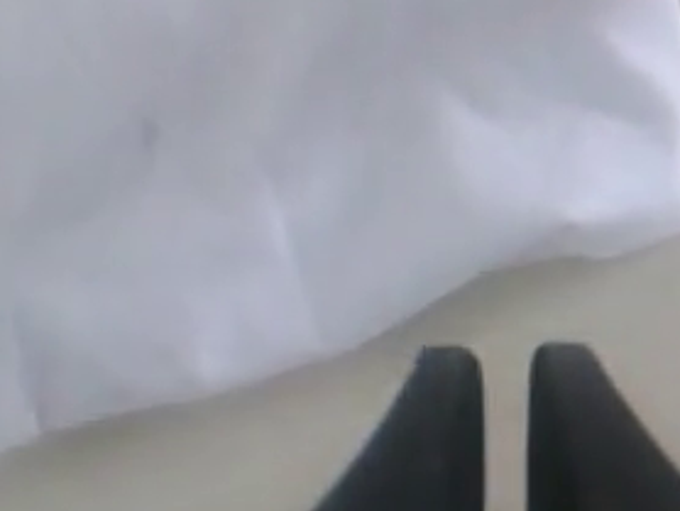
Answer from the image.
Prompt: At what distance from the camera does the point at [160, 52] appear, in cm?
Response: Depth: 33 cm.

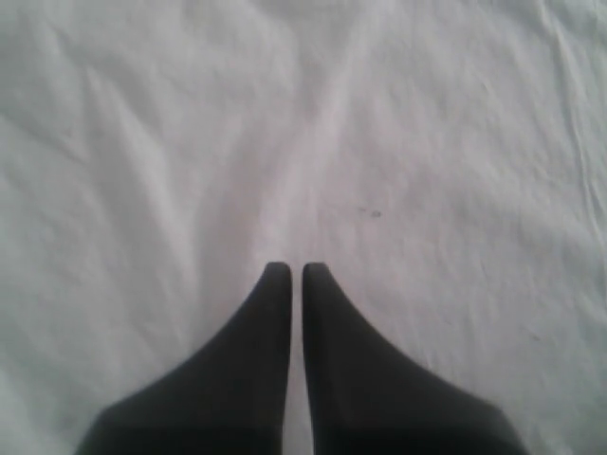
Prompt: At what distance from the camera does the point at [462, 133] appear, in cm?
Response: Depth: 24 cm.

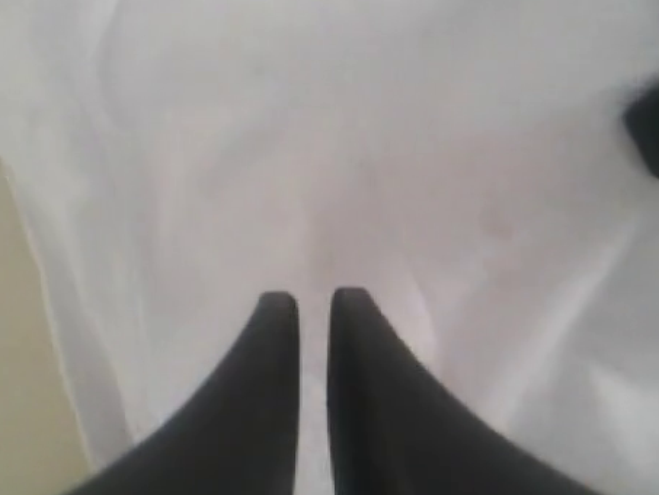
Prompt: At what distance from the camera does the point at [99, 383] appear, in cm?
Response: Depth: 24 cm.

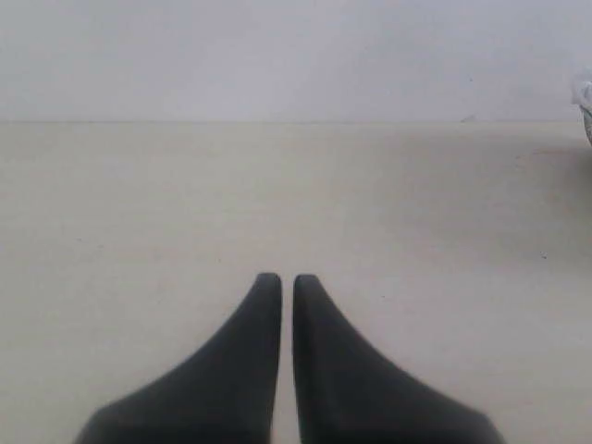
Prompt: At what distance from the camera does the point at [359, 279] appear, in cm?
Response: Depth: 39 cm.

